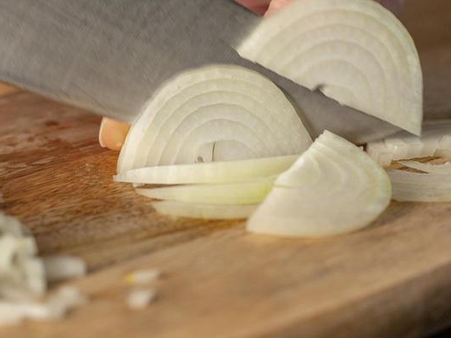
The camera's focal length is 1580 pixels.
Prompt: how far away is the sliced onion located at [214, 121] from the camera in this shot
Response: It's roughly 495 mm from the lens.

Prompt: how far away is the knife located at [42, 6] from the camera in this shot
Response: It's roughly 498 mm from the lens.

